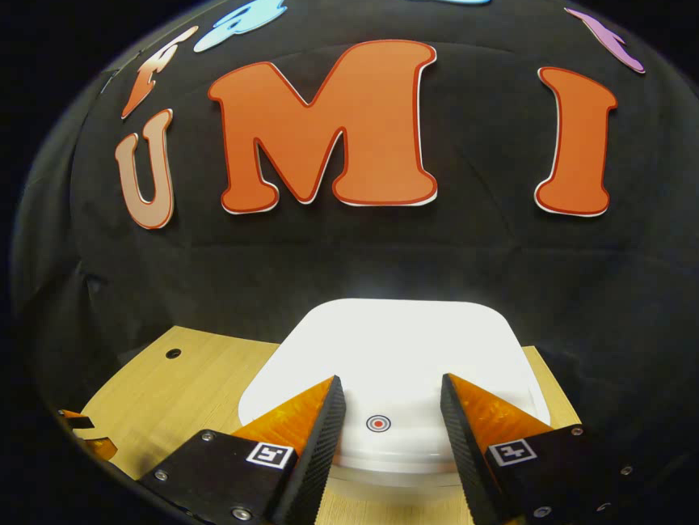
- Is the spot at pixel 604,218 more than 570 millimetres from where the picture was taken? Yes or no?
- no
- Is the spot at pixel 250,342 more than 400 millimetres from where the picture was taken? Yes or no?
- yes
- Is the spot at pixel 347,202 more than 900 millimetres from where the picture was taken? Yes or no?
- no
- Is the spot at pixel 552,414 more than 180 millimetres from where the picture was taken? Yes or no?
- yes
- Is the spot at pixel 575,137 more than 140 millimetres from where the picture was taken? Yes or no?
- yes
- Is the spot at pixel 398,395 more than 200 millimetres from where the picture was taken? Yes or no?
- no
